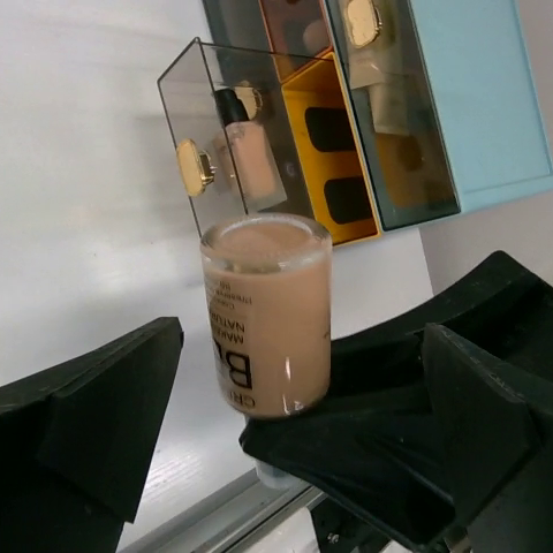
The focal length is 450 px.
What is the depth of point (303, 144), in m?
0.441
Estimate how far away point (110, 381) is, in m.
0.102
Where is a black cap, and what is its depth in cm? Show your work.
Pixel: (230, 108)
Endpoints: (225, 88), (236, 121)
Apparent span = sqrt((236 - 225)**2 + (121 - 88)**2) = 35 px
Real span ~ 2.8 cm
Distance from the camera = focal length * real span / apparent span = 450 * 2.8 / 35 = 36.0 cm
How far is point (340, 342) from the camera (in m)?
0.170
